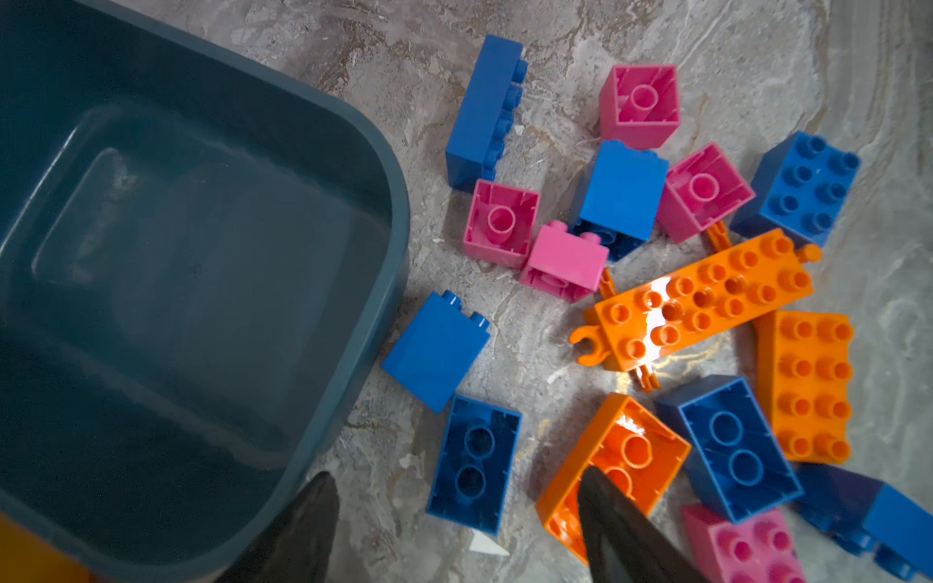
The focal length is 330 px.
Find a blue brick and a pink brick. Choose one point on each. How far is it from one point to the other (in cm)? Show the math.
Blue brick: pixel (481, 438), depth ~ 14.9 cm
Pink brick: pixel (565, 264), depth ~ 14.4 cm
Gap across the image ~ 8.2 cm
Depth gap = 14.9 - 14.4 = 0.5 cm
Straight-line distance = sqrt(gap across the image**2 + depth gap**2) = sqrt(8.2**2 + 0.5**2) = 8.2 cm
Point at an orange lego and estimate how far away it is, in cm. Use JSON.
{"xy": [804, 369], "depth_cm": 14.5}
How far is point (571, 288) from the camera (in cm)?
17.0
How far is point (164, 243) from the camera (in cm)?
18.2
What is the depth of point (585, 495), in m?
0.088
